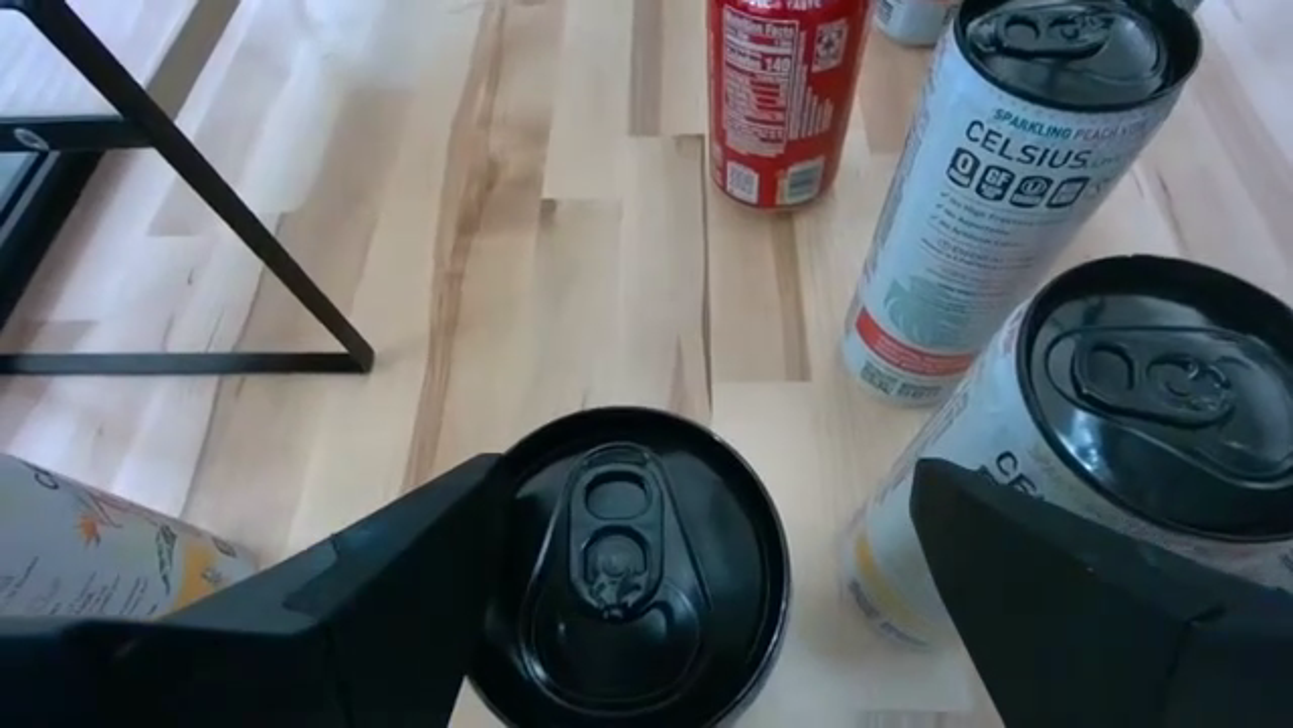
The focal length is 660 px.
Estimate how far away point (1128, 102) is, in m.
0.146
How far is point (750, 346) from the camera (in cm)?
29.8
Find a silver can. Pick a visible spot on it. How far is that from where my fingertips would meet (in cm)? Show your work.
Where the fingertips would meet: pixel (712, 484), depth ≈ 11.0 cm
Silver can: pixel (1047, 102), depth ≈ 14.7 cm
Ahead = object depth - fingertip depth = 14.7 - 11.0 = 3.7 cm
Right of the fingertips ≈ 7.9 cm
Down from the fingertips ≈ -8.0 cm
Total distance = √(ahead² + right² + down²) = √(3.7² + 7.9² + (-8.0)²) = 11.8 cm
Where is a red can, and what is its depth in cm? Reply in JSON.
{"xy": [782, 41], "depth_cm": 24.6}
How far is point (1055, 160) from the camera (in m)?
0.155
